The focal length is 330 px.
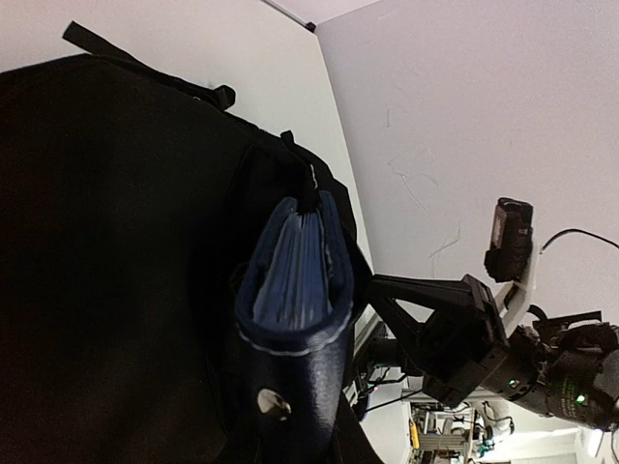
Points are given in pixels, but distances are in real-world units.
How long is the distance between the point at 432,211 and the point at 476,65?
0.361 meters

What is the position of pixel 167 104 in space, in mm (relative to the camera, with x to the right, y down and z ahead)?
(-80, -72, 177)

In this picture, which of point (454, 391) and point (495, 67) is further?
point (495, 67)

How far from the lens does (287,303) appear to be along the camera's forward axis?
0.187 ft

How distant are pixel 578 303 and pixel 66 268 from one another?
90.7cm

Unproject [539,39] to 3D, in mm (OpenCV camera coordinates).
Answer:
(537, -421, 524)

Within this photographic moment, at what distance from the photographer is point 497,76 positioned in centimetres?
59.6

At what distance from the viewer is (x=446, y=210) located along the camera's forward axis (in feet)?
2.345

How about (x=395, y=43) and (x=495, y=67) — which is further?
(x=395, y=43)

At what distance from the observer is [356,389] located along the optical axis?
0.590 meters

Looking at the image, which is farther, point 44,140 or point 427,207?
point 427,207

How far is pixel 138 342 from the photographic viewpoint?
0.553 ft

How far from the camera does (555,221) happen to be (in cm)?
59.0

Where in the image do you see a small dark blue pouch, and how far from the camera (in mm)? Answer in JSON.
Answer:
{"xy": [296, 290], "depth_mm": 60}

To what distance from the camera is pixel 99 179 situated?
0.150 m

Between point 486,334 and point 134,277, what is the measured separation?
0.745 ft

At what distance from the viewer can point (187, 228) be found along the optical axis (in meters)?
0.203

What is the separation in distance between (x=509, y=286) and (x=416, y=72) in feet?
2.068
